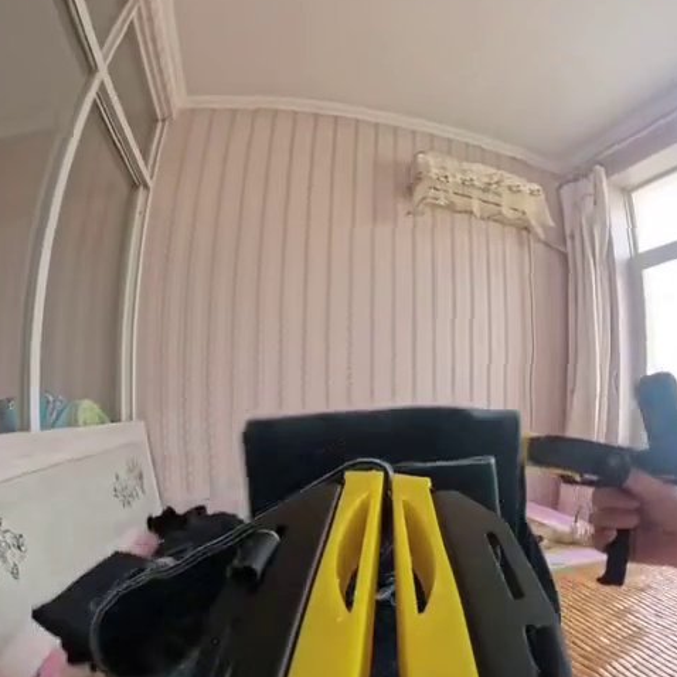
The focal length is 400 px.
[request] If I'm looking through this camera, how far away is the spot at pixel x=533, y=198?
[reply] 122.8 inches
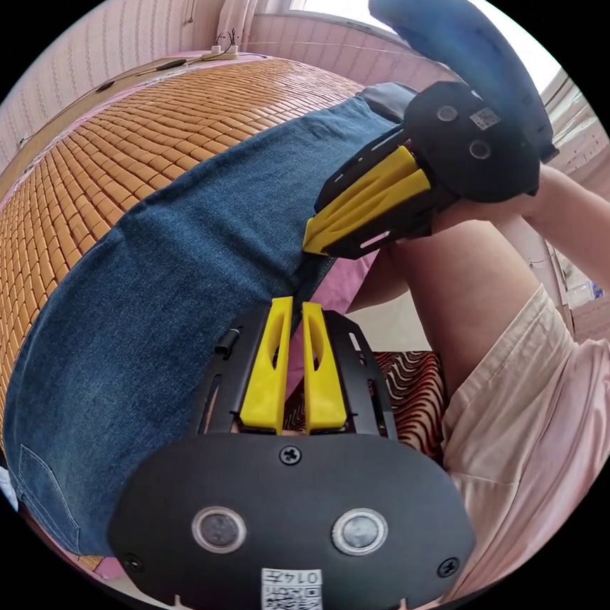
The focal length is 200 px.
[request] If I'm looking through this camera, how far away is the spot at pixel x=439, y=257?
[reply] 11.2 inches
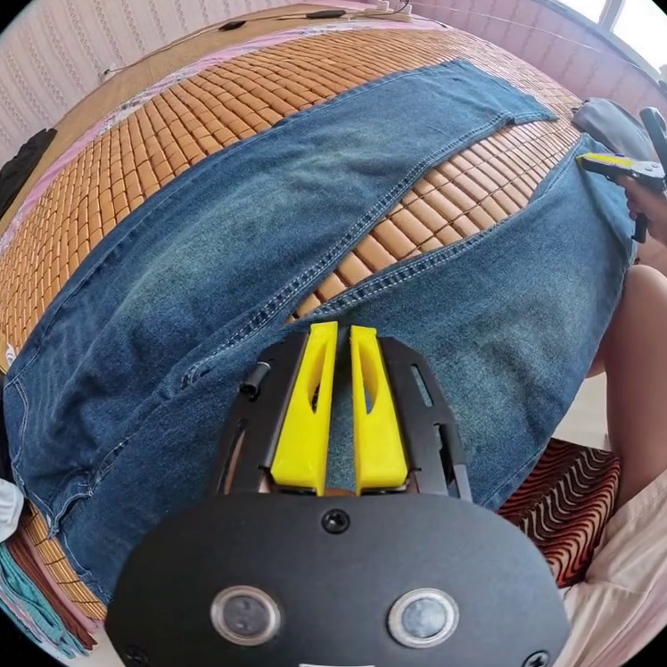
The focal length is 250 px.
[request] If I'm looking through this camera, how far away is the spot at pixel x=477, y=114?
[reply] 11.7 inches
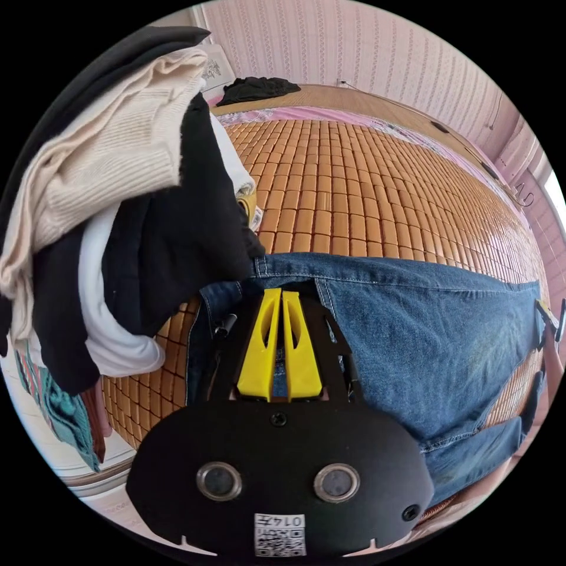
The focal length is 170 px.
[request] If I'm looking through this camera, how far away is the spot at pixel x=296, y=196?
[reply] 9.5 inches
